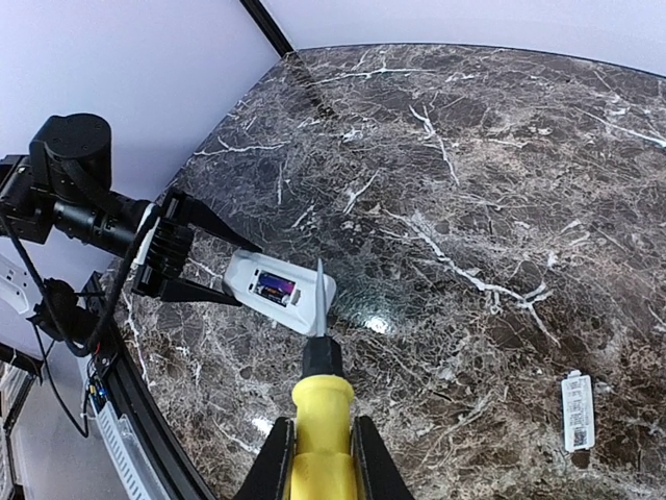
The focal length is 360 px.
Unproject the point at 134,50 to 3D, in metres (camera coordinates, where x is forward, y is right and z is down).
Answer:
(0.602, -0.399, -0.424)

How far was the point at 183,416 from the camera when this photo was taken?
0.38m

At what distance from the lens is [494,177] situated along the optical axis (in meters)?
0.34

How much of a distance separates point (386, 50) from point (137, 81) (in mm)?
516

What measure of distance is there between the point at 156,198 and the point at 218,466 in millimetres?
623

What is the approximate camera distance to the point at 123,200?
0.29 metres

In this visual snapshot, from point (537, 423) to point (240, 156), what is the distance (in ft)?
1.92

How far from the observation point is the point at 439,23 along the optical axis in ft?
1.66

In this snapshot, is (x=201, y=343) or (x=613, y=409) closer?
(x=613, y=409)

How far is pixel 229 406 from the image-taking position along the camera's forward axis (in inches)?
14.03

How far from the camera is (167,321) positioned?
481 millimetres

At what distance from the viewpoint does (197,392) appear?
388 mm

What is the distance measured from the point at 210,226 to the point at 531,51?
507 mm

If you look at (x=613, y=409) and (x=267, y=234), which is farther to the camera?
(x=267, y=234)

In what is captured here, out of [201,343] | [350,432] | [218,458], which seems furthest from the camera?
[201,343]

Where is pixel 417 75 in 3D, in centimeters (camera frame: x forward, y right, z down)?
(49.5, 14.7, -27.2)

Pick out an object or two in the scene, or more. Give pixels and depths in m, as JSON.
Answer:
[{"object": "yellow stick", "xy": [323, 406], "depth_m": 0.092}]

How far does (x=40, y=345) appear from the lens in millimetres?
615
